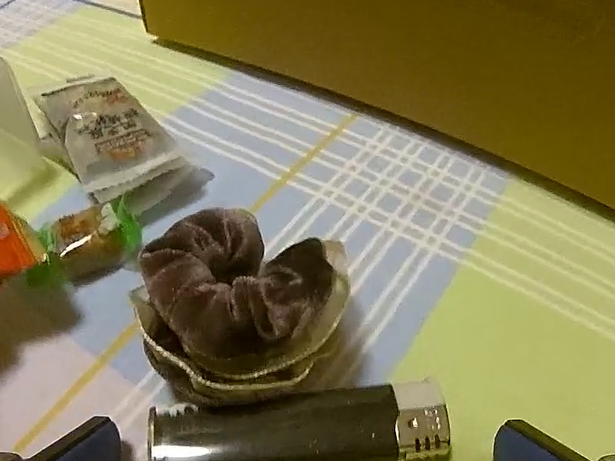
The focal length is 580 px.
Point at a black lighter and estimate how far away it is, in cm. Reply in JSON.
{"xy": [296, 437], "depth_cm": 14.8}
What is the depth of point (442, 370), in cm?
17.1
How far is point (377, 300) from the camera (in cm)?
18.7
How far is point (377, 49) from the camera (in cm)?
22.0
